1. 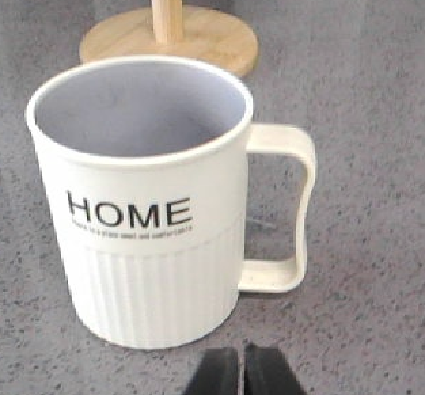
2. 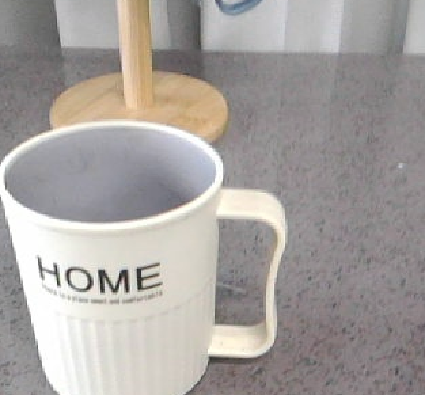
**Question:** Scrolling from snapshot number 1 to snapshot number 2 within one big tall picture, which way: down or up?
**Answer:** Up

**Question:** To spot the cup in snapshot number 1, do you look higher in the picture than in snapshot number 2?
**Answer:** Yes

